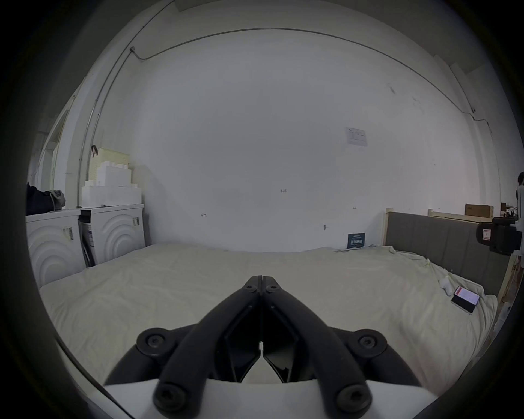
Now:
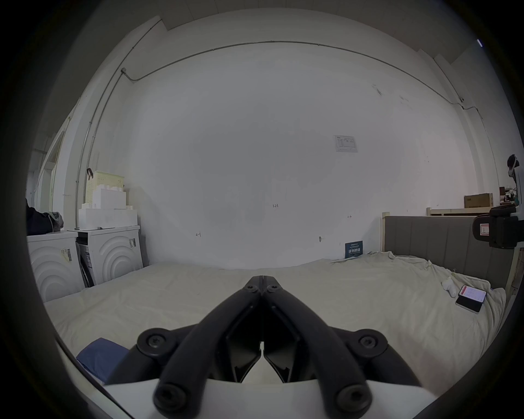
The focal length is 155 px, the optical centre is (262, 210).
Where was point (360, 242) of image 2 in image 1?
[363, 234]
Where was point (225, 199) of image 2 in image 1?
[234, 181]
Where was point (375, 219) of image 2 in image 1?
[378, 213]
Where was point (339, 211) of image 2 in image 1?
[345, 202]
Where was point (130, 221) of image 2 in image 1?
[134, 199]
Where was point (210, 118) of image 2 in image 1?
[222, 99]
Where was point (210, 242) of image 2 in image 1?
[216, 223]
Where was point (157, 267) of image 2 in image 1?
[160, 246]
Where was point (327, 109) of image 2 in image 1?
[341, 101]
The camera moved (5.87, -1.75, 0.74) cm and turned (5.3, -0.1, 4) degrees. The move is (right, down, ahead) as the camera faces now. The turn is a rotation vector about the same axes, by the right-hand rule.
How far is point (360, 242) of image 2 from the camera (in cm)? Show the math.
Same point in image 1: (363, 234)
Lens distortion: too large to triangulate
Depth ~ 113.8 cm
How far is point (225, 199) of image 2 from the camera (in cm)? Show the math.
Same point in image 1: (234, 181)
Lens distortion: small
With the camera's turn undone = (234, 181) rotated by (-5.3, 0.1, -4) degrees = (233, 198)
Disparity in x = 233 - 225 = 8 px, too small to triangulate
Depth ~ 120.5 cm
